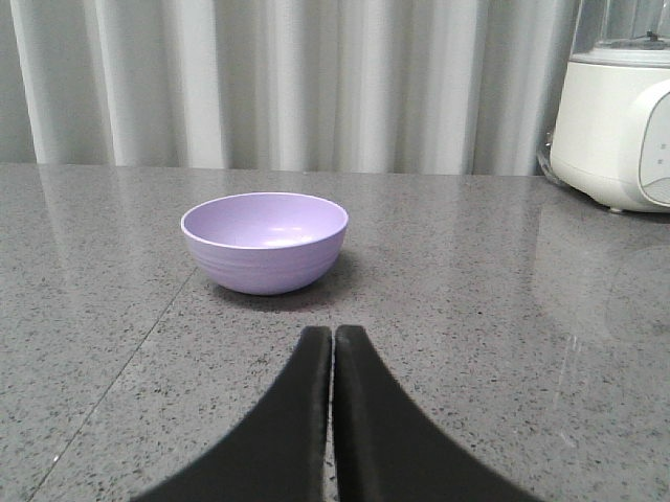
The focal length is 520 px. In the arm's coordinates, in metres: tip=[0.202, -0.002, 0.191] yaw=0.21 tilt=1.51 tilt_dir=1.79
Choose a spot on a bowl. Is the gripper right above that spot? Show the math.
Bowl: pixel (247, 256)
Spot straight below the gripper: below the image
Offset right in the image ≈ -0.058 m
Offset up in the image ≈ 0.223 m
Image right, in the arm's axes = (cos(yaw), sin(yaw)) = (cos(0.21), sin(0.21)) = (0.978, 0.208)
Image up, in the arm's axes = (-sin(yaw), cos(yaw)) = (-0.208, 0.978)
Move = offset right × image right + offset up × image up = -0.058 × (0.978, 0.208) + 0.223 × (-0.208, 0.978) = (-0.103, 0.206) m
Goal = tip + move = (0.202, -0.002) + (-0.103, 0.206) = (0.099, 0.204) m
Distance to move = √((-0.103)² + 0.206²) = 0.230 m
Lined up (within 0.02 m)? 0.230 ≥ 0.02, so no
